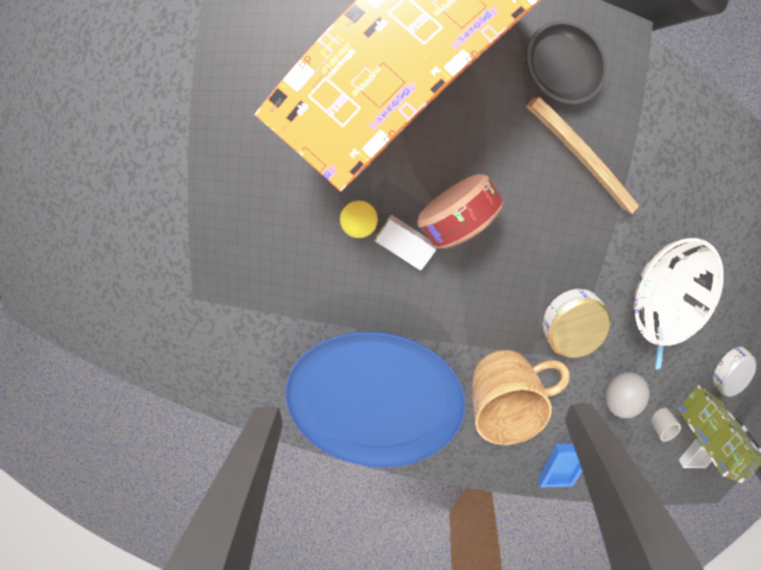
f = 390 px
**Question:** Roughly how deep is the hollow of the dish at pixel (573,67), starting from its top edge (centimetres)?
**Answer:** 1.9cm.

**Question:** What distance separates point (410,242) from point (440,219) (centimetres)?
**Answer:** 7.7cm.

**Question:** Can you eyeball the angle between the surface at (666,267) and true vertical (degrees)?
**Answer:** 90 degrees.

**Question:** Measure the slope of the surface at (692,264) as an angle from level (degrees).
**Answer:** 48 degrees.

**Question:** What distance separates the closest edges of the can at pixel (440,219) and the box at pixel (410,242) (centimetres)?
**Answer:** 1.2cm.

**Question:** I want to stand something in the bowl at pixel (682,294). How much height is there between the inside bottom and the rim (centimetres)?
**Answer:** 5.2cm.

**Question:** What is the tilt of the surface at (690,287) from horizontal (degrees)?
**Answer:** 48 degrees.

